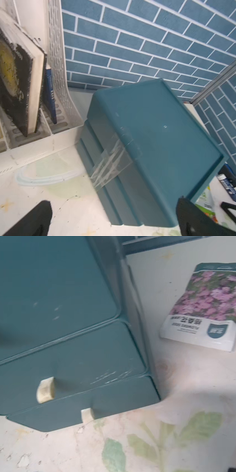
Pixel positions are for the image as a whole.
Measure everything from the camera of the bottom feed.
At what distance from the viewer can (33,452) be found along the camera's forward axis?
286 millimetres

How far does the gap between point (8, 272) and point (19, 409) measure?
0.544 ft

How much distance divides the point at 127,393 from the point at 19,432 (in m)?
0.215

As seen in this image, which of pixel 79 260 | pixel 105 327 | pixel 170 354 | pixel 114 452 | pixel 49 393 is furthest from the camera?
pixel 170 354

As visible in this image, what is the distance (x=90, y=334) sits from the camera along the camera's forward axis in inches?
5.70

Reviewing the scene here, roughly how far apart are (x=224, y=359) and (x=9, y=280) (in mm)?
250

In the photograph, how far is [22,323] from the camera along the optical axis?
0.133m

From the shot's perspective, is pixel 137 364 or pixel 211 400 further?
pixel 211 400

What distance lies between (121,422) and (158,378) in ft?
0.260

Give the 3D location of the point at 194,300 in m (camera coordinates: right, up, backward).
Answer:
(0.127, 0.081, -0.309)

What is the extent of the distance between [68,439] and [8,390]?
0.121 m

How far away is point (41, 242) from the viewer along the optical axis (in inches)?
3.97

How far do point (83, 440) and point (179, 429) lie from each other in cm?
13.4

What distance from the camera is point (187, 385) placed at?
24.7 cm

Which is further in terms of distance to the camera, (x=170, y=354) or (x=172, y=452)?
(x=170, y=354)

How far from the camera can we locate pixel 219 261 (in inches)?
13.94

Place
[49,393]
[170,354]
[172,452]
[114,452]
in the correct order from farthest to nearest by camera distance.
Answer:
1. [170,354]
2. [114,452]
3. [172,452]
4. [49,393]

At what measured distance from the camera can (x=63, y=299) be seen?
4.84 inches

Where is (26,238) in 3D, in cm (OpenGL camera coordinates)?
(-4.4, 5.2, -9.9)

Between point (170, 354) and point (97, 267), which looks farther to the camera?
point (170, 354)

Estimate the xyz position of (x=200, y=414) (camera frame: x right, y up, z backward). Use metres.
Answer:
(0.102, -0.070, -0.222)

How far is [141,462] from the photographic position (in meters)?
0.218

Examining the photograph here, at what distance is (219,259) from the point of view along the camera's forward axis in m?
0.357
